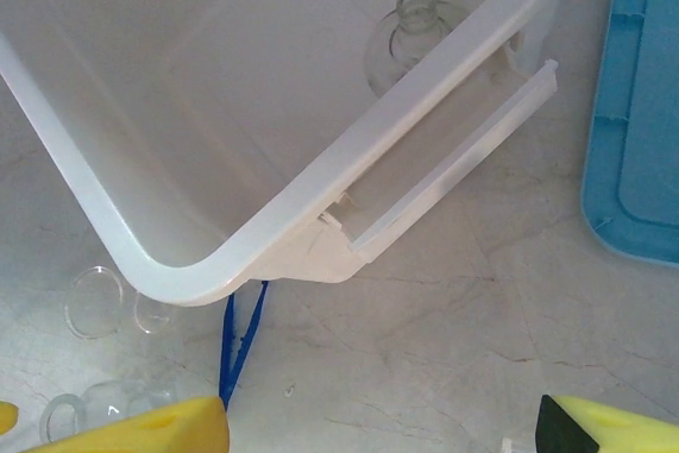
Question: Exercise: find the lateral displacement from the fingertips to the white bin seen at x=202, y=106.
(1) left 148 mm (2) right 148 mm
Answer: (1) left 148 mm

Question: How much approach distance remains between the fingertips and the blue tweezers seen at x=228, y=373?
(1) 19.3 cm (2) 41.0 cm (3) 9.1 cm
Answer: (1) 19.3 cm

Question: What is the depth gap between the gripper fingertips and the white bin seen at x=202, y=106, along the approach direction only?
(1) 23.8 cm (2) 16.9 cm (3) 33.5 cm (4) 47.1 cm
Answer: (3) 33.5 cm

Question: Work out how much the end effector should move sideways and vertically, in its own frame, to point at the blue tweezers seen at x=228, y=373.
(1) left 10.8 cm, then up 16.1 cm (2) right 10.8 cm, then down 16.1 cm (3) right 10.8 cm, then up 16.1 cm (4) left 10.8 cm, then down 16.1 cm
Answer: (4) left 10.8 cm, then down 16.1 cm

